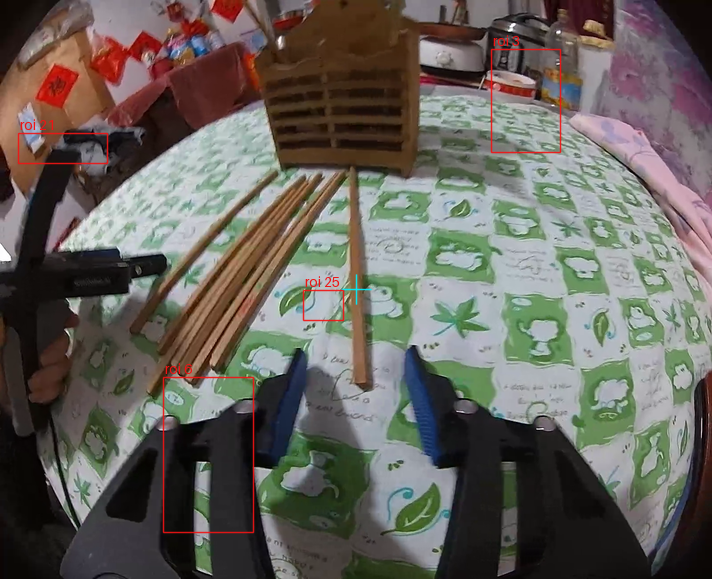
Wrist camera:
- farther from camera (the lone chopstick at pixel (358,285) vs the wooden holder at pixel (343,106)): the wooden holder
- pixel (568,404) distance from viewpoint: 95 mm
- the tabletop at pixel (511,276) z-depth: 147 mm
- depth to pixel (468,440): 62 mm
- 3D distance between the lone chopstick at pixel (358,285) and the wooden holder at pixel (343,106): 166 mm
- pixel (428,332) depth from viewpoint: 133 mm
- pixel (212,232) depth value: 210 mm
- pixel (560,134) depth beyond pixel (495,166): 76 mm
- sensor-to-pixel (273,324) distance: 148 mm
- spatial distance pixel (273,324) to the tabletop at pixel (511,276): 143 mm
